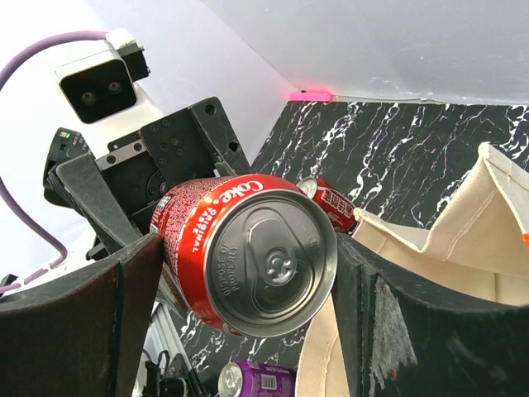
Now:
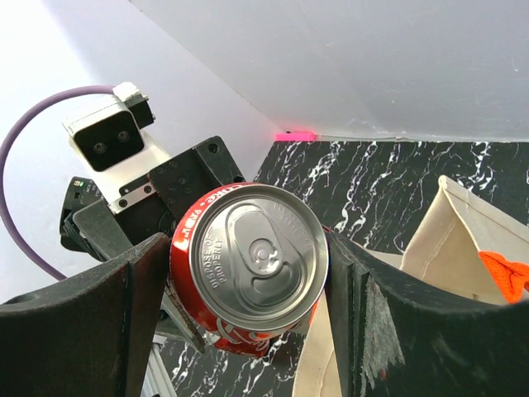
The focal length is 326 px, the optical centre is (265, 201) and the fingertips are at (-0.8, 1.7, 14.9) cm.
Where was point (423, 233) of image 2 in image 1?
[455, 208]
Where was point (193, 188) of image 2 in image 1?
[185, 150]
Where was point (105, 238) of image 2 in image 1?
[90, 195]
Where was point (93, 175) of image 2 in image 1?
[81, 127]
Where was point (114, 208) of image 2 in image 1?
[101, 164]
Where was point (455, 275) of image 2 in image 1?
[483, 254]
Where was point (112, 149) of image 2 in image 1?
[102, 100]
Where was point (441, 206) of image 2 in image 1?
[480, 178]
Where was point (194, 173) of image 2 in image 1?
[188, 134]
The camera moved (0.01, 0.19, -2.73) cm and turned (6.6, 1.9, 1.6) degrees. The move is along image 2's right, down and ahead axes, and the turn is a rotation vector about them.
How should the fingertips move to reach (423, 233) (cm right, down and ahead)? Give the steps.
In image 1: (455, 208)
Lens distortion: small
With the camera's turn undone = (455, 208) rotated by (-6.6, -1.9, -1.6) degrees = (443, 240)
Parallax in x = 443 - 423 = 20 px
Pixels from centre = 443 - 265 = 178 px
Depth = (focal length · move right - pixels from centre · move ahead) / parallax = (326 · 0.01 - 178 · (-2.73)) / 20 = (3.26 - (-485.94)) / 20 = 489.2 / 20 = 24.5 cm
Right of the camera ≈ 12.0 cm
Down from the camera ≈ 2.4 cm
From the fingertips = (right, down, depth) - fingertips = (12.0, 2.4, 24.5) - (-0.8, 1.7, 14.9) = (12.8, 0.7, 9.6) cm
Would the fingertips close on that exact spot? no
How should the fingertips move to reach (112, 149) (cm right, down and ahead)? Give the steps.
In image 1: (102, 100)
Lens distortion: small
With the camera's turn undone = (102, 100) rotated by (-6.6, -1.9, -1.6) degrees = (91, 143)
Parallax in x = 91 - 112 = -21 px
Pixels from centre = 91 - 265 = -174 px
Depth = (focal length · move right - pixels from centre · move ahead) / parallax = (326 · 0.01 - (-174) · (-2.73)) / (-21) = (3.26 - 475.02) / (-21) = -471.76 / (-21) = 22.5 cm
Right of the camera = (x - centre x) · depth / focal length = (112 - 265) · 22.5 / 326 = -10.6 cm
Down from the camera = (y - centre y) · depth / focal length = (149 - 201) · 22.5 / 326 = -3.6 cm
From the fingertips = (right, down, depth) - fingertips = (-10.6, -3.6, 22.5) - (-0.8, 1.7, 14.9) = (-9.8, -5.3, 7.6) cm
Would the fingertips close on that exact spot? no
